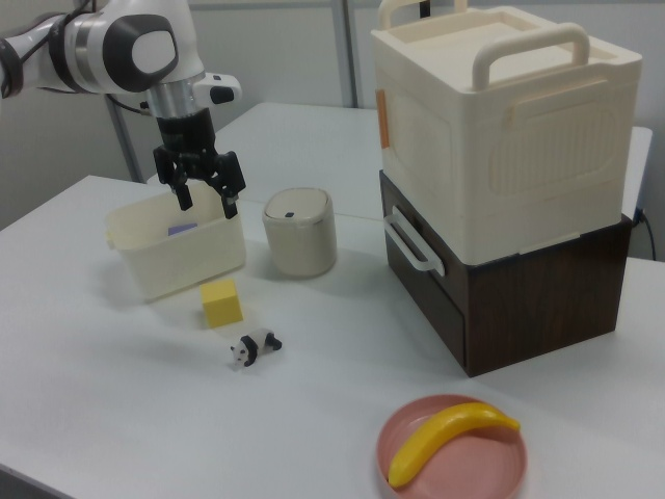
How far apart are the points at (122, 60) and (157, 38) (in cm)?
5.6
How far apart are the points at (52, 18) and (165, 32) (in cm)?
14.5
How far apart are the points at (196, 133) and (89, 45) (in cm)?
19.2
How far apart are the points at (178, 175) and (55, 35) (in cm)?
25.9
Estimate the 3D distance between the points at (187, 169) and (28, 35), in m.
0.27
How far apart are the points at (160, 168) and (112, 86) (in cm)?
22.4
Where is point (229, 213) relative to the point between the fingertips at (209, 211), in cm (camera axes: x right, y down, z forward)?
3.6, 0.5, -3.5
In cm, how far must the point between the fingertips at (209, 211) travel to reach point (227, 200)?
6.0
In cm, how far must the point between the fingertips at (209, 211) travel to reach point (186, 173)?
7.2
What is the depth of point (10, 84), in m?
0.74
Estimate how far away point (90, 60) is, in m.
0.74
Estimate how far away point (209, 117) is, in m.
0.90
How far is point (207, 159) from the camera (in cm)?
90.8
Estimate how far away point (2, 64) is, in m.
0.72
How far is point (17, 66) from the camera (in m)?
0.74
